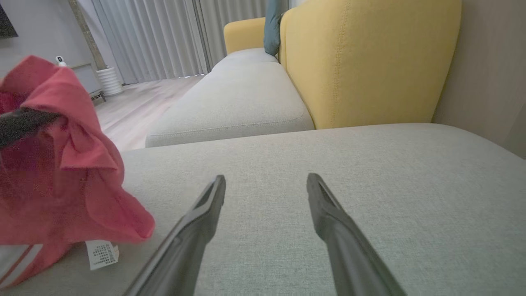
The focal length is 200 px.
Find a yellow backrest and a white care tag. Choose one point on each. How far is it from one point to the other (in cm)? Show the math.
Yellow backrest: at (361, 61), depth: about 46.8 cm
White care tag: at (102, 254), depth: about 21.6 cm
Gap across the image: about 53.0 cm
Depth gap = 46.8 - 21.6 = 25.2 cm
Total distance = sqrt(gap across the image^2 + depth gap^2) = sqrt(53.0^2 + 25.2^2) = 58.7 cm
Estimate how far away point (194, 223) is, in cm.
7.6
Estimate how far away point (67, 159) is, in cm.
14.1
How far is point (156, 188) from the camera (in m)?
0.317
